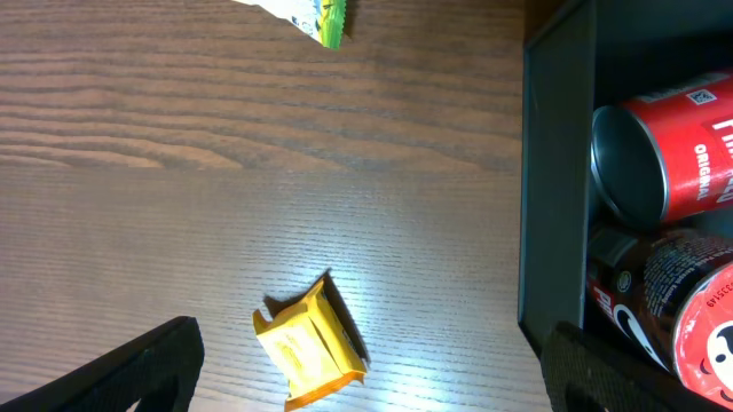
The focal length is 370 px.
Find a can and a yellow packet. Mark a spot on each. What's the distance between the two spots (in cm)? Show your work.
Can: at (662, 135), depth ≈ 16.4 cm
Yellow packet: at (306, 343), depth ≈ 24.2 cm
Gap in the image plane ≈ 21.0 cm
Depth gap = 24.2 − 16.4 = 7.8 cm
Straight-line distance = √(gap in the image plane² + depth gap²) = √(21.0² + 7.8²) = 22.4 cm
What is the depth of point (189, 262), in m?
0.273
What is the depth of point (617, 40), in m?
0.218
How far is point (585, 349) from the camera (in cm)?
7.6
